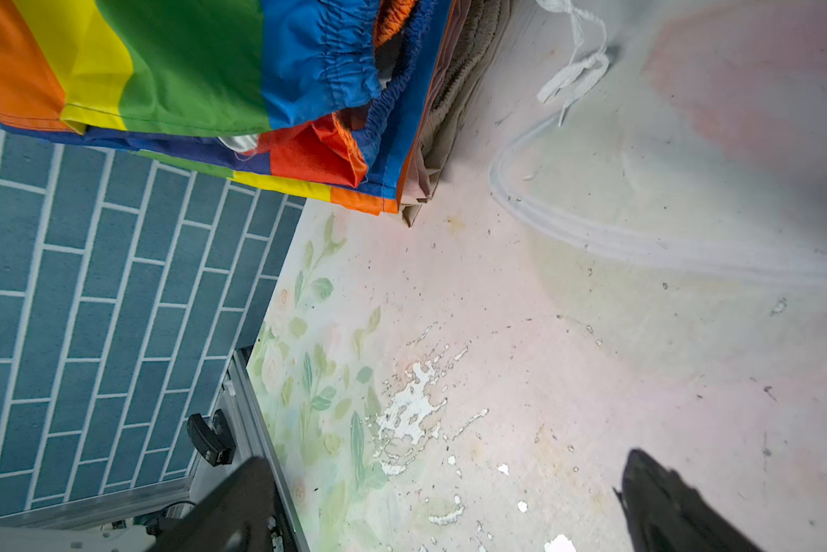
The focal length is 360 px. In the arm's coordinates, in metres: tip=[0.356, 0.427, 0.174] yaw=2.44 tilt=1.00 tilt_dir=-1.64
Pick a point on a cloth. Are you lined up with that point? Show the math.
Cloth: pixel (93, 29)
Where the gripper would land if it went straight down: (622, 415)
Offset right in the picture ≈ -0.123 m
Offset up in the picture ≈ 0.159 m
Picture right, in the arm's axes = (cos(yaw), sin(yaw)) = (cos(2.44), sin(2.44)) = (-0.764, 0.645)
Picture up, in the arm's axes = (-sin(yaw), cos(yaw)) = (-0.645, -0.764)
Move = offset right × picture right + offset up × picture up = -0.123 × (-0.764, 0.645) + 0.159 × (-0.645, -0.764) = (-0.009, -0.201) m
Goal = tip + move = (0.356, 0.427) + (-0.009, -0.201) = (0.347, 0.226) m
Length of the move = √((-0.009)² + (-0.201)²) = 0.201 m
Lined up (within 0.02 m)? 0.201 ≥ 0.02, so no
